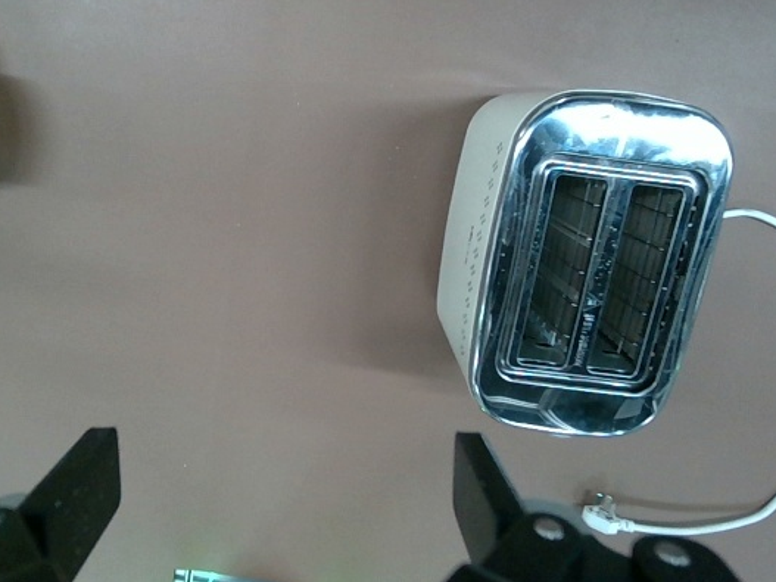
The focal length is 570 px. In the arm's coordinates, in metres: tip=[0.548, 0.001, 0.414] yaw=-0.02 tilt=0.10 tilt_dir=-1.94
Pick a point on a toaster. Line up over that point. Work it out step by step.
Toaster: at (592, 193)
Going straight down, the gripper lands at: (328, 208)
Gap right in the picture ≈ 0.194 m
Gap up in the picture ≈ 0.037 m
Picture right, in the arm's axes = (cos(yaw), sin(yaw)) = (cos(-0.02), sin(-0.02)) = (1.000, -0.020)
Picture up, in the arm's axes = (-sin(yaw), cos(yaw)) = (0.020, 1.000)
Move = gap right × picture right + gap up × picture up = 0.194 × (1.000, -0.020) + 0.037 × (0.020, 1.000) = (0.195, 0.033) m
Target = tip + move = (0.548, 0.001) + (0.195, 0.033) = (0.743, 0.034) m
Distance to move = √(0.195² + 0.033²) = 0.198 m
Lined up before moving (within 0.02 m)? 0.198 ≥ 0.02, so no
